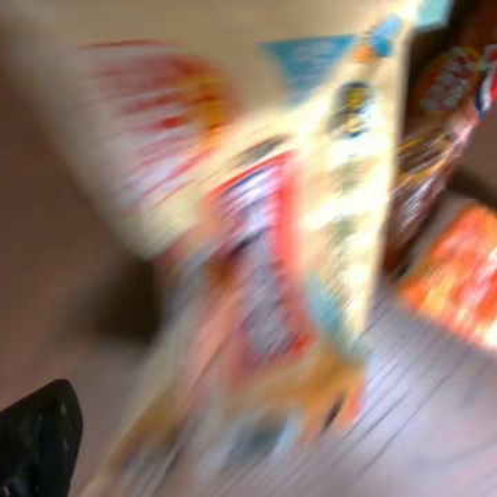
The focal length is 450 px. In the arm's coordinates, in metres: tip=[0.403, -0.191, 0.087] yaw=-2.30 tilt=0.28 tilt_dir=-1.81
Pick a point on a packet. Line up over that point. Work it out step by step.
Packet: pixel (483, 280)
Spot straight below the gripper: (245, 287)
Gap right in the image ≈ 0.102 m
Gap up in the image ≈ -0.009 m
Image right, in the arm's axes = (cos(yaw), sin(yaw)) = (cos(-2.30), sin(-2.30)) = (-0.666, -0.746)
Image up, in the arm's axes = (-sin(yaw), cos(yaw)) = (0.746, -0.666)
Move = gap right * image right + gap up * image up = 0.102 * (-0.666, -0.746) + (-0.009) * (0.746, -0.666) = (-0.075, -0.070) m
Target = tip + move = (0.403, -0.191) + (-0.075, -0.070) = (0.328, -0.261) m
Distance to move = sqrt((-0.075)^2 + (-0.070)^2) = 0.103 m
Already lined up (within 0.02 m)? 0.103 >= 0.02, so no
